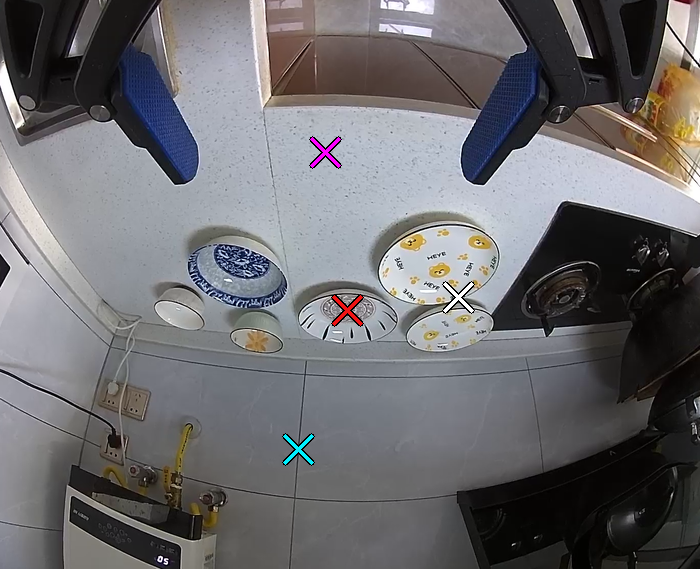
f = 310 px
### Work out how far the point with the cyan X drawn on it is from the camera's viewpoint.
60.7cm

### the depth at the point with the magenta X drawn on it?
35.6cm

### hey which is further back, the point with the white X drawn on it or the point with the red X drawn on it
the point with the red X drawn on it

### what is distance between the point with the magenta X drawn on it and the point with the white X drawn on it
35.1cm

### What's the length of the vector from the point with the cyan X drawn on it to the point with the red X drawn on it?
32.2cm

